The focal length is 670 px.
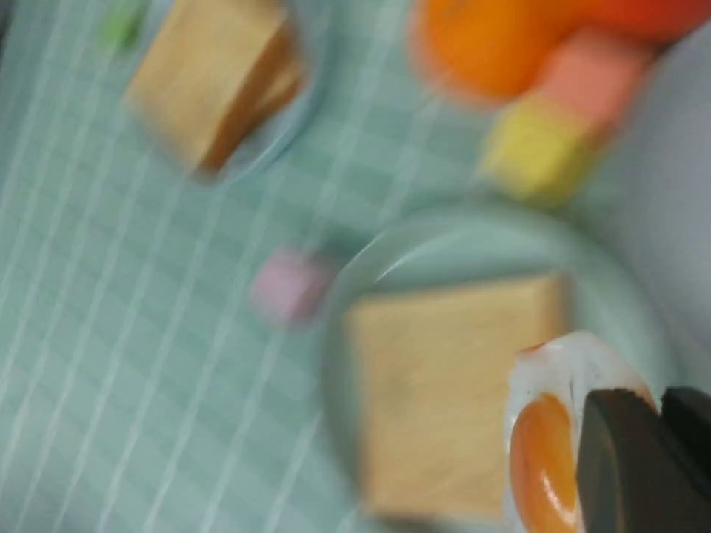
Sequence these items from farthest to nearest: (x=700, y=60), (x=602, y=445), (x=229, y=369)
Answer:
(x=229, y=369) > (x=700, y=60) > (x=602, y=445)

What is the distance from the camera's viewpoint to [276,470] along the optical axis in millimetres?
416

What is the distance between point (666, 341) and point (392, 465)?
5.69 inches

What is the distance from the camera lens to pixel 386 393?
341 millimetres

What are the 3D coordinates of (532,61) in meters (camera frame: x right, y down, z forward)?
(0.078, -0.091, 0.298)

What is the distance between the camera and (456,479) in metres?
0.312

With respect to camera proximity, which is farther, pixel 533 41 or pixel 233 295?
pixel 233 295

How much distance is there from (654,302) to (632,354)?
26mm

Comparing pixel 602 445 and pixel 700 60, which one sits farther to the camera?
pixel 700 60

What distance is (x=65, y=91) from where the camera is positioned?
0.633m

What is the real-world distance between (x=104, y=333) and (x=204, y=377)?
0.422ft

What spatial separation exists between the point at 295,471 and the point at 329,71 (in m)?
0.246

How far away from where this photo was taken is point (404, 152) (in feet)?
1.252

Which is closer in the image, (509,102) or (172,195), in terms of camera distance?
(509,102)

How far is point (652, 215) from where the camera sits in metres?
0.284

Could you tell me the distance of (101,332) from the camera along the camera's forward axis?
551 mm

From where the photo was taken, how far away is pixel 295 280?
37.0 cm

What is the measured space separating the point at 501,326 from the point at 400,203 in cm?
10.7

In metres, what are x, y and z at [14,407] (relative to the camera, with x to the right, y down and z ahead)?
(-0.309, 0.128, 0.622)

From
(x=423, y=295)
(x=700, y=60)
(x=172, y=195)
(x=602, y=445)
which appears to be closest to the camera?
(x=602, y=445)

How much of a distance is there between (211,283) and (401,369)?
190 millimetres

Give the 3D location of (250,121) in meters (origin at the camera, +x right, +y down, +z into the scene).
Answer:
(-0.067, -0.094, 0.439)

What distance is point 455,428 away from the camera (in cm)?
31.1
